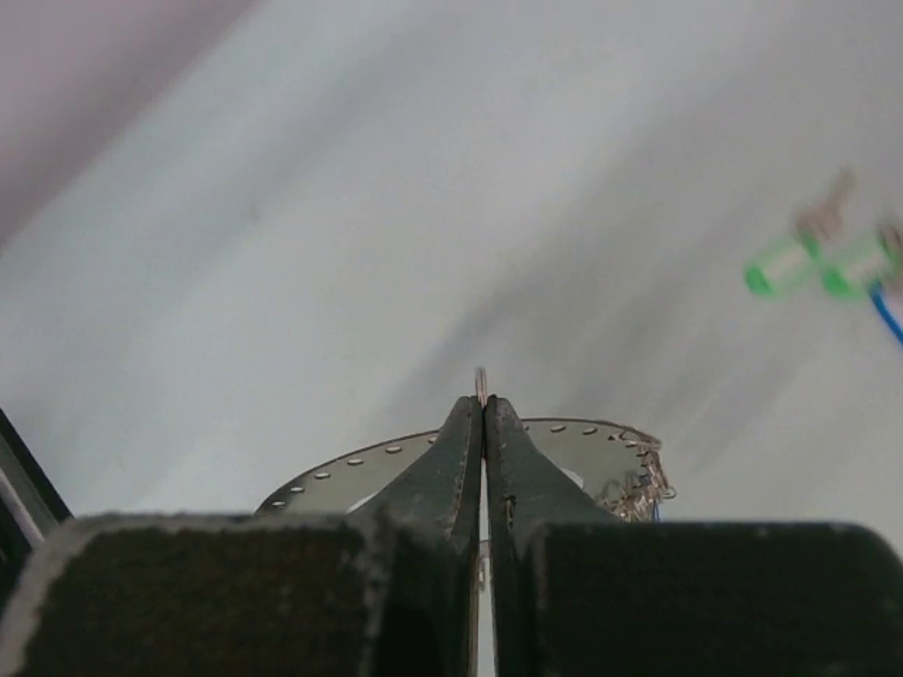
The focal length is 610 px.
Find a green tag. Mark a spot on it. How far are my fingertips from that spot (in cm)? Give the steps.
Where the fingertips would meet: pixel (485, 411), depth ≈ 14.9 cm
Green tag: pixel (862, 261), depth ≈ 36.6 cm
Ahead = object depth - fingertip depth = 36.6 - 14.9 = 21.7 cm
Right of the fingertips ≈ 22.8 cm
Down from the fingertips ≈ -6.5 cm
Distance = √(ahead² + right² + down²) = √(21.7² + 22.8² + (-6.5)²) = 32.1 cm
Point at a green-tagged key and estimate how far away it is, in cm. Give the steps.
Position in the image: (783, 267)
Edge pixels: (752, 290), (815, 242)
Size in the image = √((815 - 752)² + (290 - 242)²) = 79 px
Real size ≈ 5.0 cm
Depth = focal length × real size / size in the image = 610 × 5.0 / 79 = 38.6 cm
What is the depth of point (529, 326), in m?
0.396
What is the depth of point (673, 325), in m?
0.378
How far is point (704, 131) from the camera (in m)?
0.415
